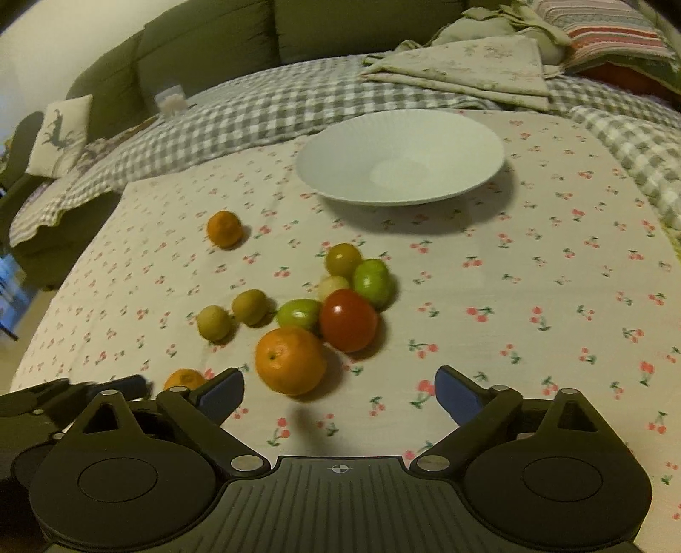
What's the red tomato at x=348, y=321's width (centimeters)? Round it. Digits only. 4
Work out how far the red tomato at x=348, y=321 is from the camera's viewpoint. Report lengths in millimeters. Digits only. 184
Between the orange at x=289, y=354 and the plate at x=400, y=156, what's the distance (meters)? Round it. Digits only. 0.27
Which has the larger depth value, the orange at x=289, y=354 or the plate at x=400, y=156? plate
